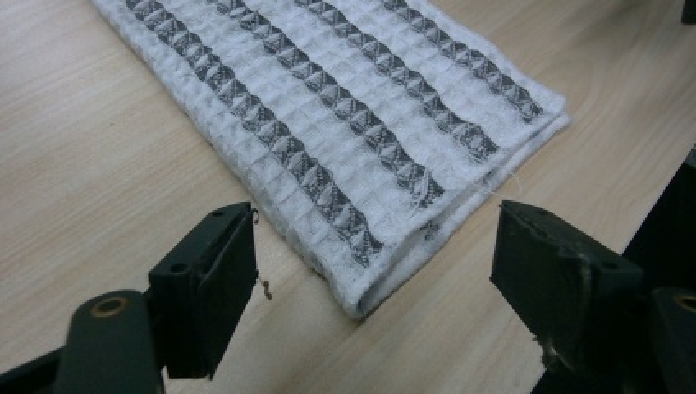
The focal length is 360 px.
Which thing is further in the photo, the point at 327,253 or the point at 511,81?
the point at 511,81

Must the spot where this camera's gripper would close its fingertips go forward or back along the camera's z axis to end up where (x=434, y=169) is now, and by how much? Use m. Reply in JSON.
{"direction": "forward", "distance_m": 0.032}

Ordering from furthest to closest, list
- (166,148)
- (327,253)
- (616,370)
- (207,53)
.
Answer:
(207,53), (166,148), (327,253), (616,370)

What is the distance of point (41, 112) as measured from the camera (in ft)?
0.491

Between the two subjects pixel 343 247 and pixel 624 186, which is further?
pixel 624 186

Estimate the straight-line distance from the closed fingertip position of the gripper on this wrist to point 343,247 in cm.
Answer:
1.9

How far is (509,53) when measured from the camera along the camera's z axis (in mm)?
182

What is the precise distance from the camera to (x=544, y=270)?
7.5 cm

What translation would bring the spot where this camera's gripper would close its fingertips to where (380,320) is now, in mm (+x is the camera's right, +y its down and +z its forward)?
(1, 33, 3)

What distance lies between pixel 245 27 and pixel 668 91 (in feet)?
0.700

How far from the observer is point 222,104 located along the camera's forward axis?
15.6cm

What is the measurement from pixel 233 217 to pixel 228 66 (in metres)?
0.109

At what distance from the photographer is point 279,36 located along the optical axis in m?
0.178

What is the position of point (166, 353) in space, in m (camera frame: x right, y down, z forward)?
(-0.033, 0.029, 0.065)

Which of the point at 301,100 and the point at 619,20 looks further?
the point at 619,20

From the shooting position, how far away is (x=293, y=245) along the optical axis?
12.7cm

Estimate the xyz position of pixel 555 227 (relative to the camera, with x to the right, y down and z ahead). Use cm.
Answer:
(4.6, 0.7, 7.9)

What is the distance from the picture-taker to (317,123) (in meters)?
0.153

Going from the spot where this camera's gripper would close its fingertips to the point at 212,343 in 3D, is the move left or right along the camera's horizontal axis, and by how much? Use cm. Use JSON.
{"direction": "left", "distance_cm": 3.6}

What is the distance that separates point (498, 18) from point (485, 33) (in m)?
0.016

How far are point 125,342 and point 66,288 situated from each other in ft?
0.287

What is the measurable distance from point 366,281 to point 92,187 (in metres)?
0.109

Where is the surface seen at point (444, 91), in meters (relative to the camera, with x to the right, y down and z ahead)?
(0.045, -0.050, 0.167)

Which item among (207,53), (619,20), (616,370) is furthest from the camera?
(619,20)

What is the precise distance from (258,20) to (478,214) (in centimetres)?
14.5

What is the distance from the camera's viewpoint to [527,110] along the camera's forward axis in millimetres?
164

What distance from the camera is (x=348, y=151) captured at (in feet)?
0.481
